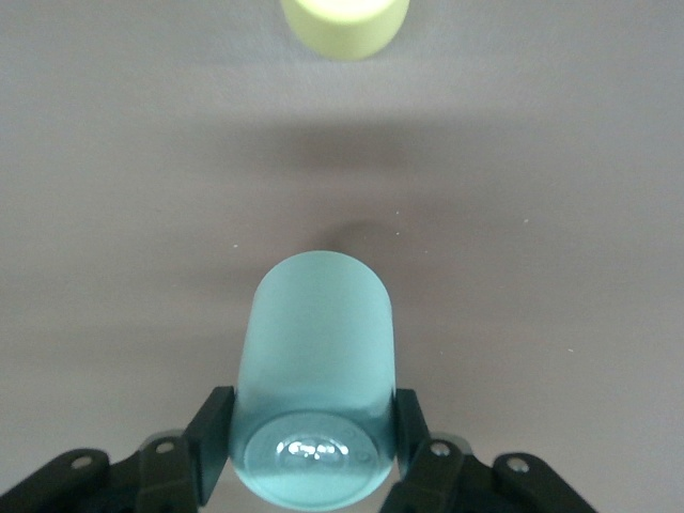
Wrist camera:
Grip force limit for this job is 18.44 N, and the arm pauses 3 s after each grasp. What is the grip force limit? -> The grip force limit is 18.44 N.
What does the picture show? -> A black gripper is around a pale teal cup-like object on a plain grey surface, with part of a yellow-green object at the top edge.
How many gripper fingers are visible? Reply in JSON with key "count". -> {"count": 2}
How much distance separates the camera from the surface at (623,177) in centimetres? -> Its depth is about 27.5 cm.
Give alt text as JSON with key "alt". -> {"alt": "Pale teal cup-like object between black gripper fingers on a grey surface, with a yellow-green object partly in view"}
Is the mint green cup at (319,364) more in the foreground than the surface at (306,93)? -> yes
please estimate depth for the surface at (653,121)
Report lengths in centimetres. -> The depth is 26.1 cm.
